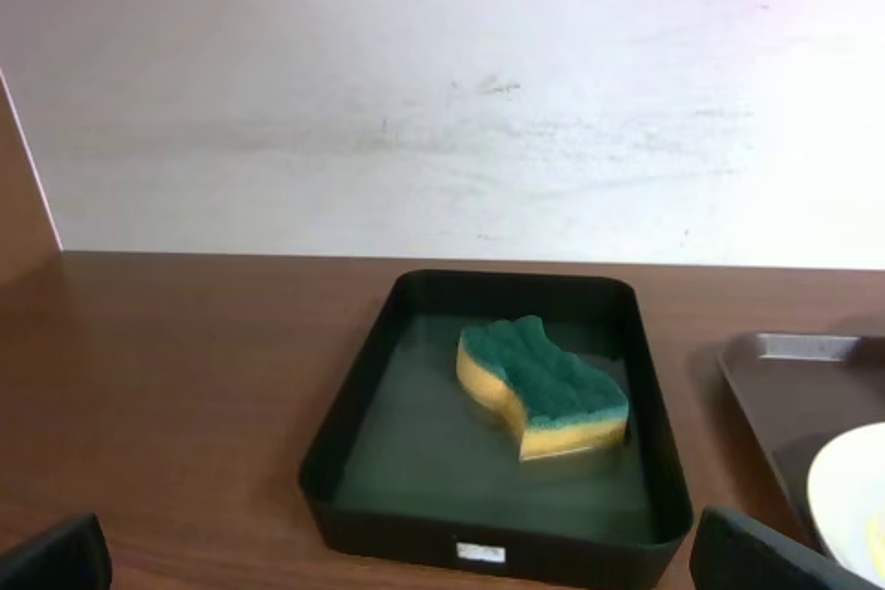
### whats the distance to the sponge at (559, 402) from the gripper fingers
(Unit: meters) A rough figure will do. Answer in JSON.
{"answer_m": 0.27}

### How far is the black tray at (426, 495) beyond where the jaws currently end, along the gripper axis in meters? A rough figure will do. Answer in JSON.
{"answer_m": 0.19}

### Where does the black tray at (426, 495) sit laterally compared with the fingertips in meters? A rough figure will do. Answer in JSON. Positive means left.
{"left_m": -0.01}

